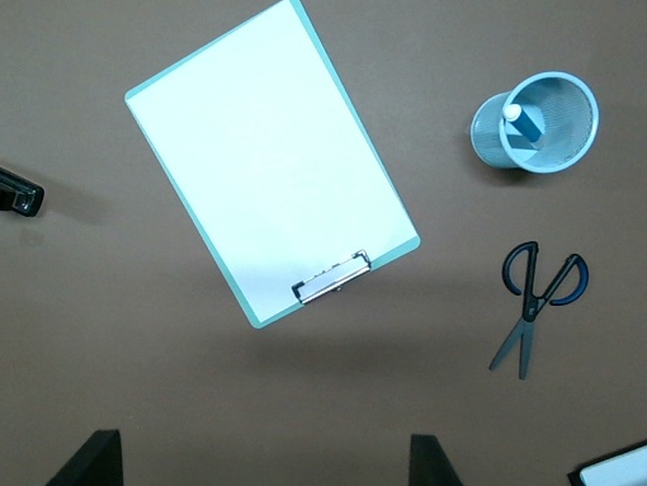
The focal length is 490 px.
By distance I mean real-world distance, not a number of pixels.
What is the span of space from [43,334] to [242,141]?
1.123 ft

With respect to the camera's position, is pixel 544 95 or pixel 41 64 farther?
pixel 41 64

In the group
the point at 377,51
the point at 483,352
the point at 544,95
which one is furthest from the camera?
the point at 483,352

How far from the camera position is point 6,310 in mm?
581

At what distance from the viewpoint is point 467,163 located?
56.1cm

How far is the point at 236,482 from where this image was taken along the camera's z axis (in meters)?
0.606

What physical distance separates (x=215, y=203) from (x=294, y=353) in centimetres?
20.1

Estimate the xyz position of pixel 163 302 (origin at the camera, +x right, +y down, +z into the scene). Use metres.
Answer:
(-0.193, 0.072, 0.580)

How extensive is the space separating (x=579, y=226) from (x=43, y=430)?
27.50 inches

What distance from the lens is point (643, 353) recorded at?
1.918 feet

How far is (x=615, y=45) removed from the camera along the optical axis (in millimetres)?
547

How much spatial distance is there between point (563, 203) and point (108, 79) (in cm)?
53.3

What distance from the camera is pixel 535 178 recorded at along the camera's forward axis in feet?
1.846

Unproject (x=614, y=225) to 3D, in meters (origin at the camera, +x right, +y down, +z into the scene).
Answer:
(0.329, -0.020, 0.568)

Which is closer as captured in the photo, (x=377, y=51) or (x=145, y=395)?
(x=377, y=51)

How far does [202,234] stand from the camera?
57.0 centimetres

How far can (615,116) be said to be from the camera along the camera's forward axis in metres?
0.555

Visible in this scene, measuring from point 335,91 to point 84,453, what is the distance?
48.6 centimetres

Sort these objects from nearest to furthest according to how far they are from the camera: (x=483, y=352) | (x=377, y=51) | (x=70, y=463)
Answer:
(x=70, y=463), (x=377, y=51), (x=483, y=352)

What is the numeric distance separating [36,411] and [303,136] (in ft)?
1.576

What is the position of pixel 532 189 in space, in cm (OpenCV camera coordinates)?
(23.4, -6.0, 56.4)

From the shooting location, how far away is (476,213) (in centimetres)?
56.7
